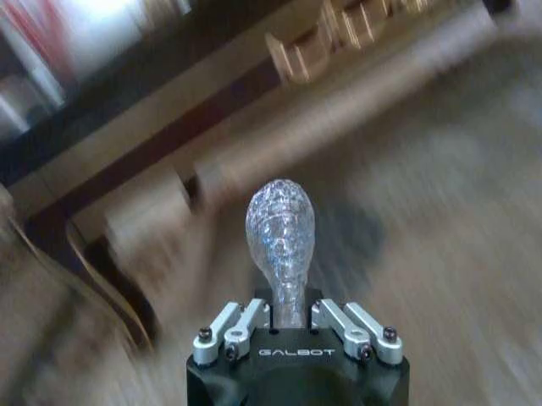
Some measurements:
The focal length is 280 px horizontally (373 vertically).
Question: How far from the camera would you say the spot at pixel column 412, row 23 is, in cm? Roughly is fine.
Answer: about 53 centimetres

